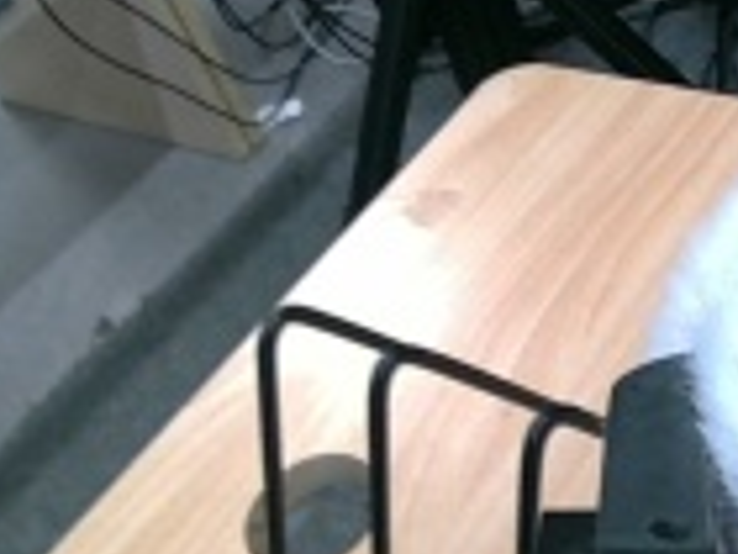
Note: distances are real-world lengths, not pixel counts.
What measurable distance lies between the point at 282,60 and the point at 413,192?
4.520ft

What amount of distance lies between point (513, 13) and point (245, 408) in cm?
114.4

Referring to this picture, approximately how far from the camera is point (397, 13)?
1.389 metres

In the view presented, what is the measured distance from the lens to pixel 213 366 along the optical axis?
1.424 m

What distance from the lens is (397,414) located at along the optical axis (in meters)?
0.422

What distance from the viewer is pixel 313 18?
1.897m

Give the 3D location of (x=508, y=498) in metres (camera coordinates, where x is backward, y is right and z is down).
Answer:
(-0.376, 0.046, 0.073)

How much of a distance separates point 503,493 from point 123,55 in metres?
1.391

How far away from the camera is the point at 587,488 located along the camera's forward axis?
36.4 centimetres

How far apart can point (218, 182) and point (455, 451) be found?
131.6cm

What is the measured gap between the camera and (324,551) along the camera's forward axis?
0.393 meters

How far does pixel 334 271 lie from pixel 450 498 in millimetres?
138

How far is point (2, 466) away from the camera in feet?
4.652

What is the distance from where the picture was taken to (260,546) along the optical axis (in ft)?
1.333

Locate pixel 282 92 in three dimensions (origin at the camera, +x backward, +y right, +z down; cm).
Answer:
(-178.6, -11.4, -26.7)

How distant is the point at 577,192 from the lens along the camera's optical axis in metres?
0.474

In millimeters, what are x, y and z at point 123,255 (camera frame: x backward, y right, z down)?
(-1626, -306, -23)
